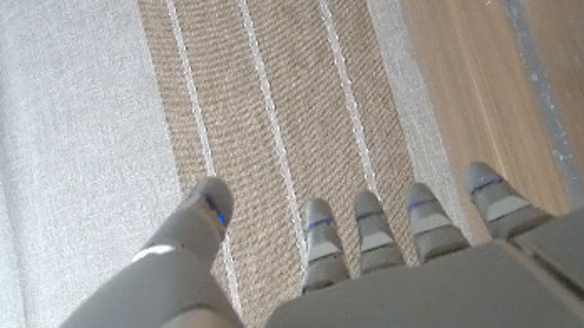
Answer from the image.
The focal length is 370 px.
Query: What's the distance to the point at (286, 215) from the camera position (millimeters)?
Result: It's roughly 513 millimeters from the lens.
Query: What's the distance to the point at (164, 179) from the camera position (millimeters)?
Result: It's roughly 547 millimeters from the lens.
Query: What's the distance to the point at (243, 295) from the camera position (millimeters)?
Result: It's roughly 515 millimeters from the lens.
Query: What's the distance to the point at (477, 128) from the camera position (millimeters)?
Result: It's roughly 352 millimeters from the lens.
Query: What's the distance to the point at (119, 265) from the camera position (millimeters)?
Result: It's roughly 550 millimeters from the lens.
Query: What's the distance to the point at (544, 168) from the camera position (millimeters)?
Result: It's roughly 250 millimeters from the lens.
